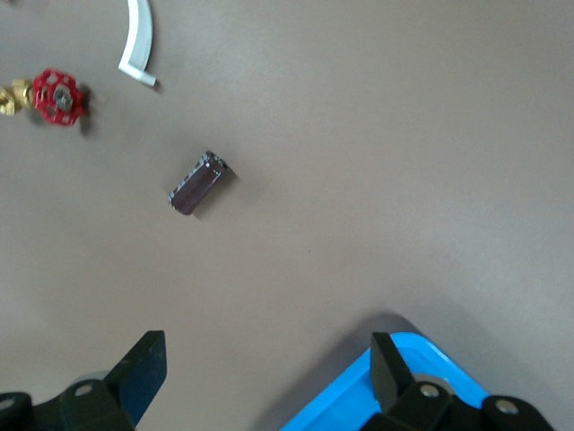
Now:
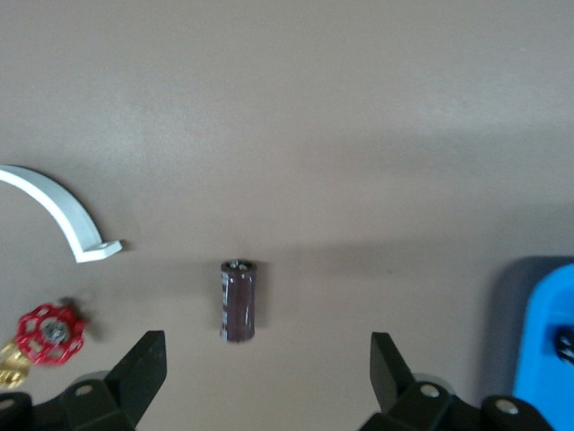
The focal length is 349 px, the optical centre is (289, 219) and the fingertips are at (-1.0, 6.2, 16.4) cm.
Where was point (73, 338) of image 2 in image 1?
[69, 115]
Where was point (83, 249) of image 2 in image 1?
[129, 61]
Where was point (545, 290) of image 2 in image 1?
[396, 340]
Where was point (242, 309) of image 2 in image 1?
[198, 190]
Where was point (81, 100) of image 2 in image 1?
out of view
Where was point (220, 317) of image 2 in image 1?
[178, 183]
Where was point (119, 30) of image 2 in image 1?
out of view
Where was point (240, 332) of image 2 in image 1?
[183, 204]
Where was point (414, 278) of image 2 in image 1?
[321, 271]
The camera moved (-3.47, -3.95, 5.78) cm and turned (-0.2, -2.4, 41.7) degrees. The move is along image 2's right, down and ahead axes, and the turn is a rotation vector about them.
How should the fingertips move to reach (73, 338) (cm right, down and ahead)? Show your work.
Same point in image 1: (69, 115)
Lens distortion: small
Corrected for the turn = (69, 115) rotated by (0.2, 2.4, -41.7) degrees = (75, 280)
Disparity in y = 280 - 338 = -58 px
Pixels from centre = 280 - 219 = 61 px
Depth = (focal length * move down - pixels from centre * move ahead) / disparity = (349 * (-3.95) - 61 * 5.78) / (-58) = (-1378.55 - 352.58) / (-58) = -1731.13 / (-58) = 29.8 cm
Right of the camera ~ -18.7 cm
Down from the camera ~ 10.3 cm
Offset = (right, down, depth) - fingertips = (-18.7, 10.3, 29.8) - (-1.0, 6.2, 16.4) = (-17.7, 4.1, 13.4) cm
If I closed now, would that point be between the fingertips? no
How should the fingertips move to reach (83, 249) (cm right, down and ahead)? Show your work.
Same point in image 1: (129, 61)
Lens distortion: small
Corrected for the turn = (129, 61) rotated by (0.2, 2.4, -41.7) degrees = (82, 202)
Disparity in y = 202 - 249 = -47 px
Pixels from centre = 202 - 219 = -17 px
Depth = (focal length * move down - pixels from centre * move ahead) / disparity = (349 * (-3.95) - (-17) * 5.78) / (-47) = (-1378.55 - (-98.26)) / (-47) = -1280.29 / (-47) = 27.2 cm
Right of the camera ~ -16.2 cm
Down from the camera ~ 2.4 cm
Offset = (right, down, depth) - fingertips = (-16.2, 2.4, 27.2) - (-1.0, 6.2, 16.4) = (-15.2, -3.8, 10.8) cm
If I closed now, would that point be between the fingertips? no
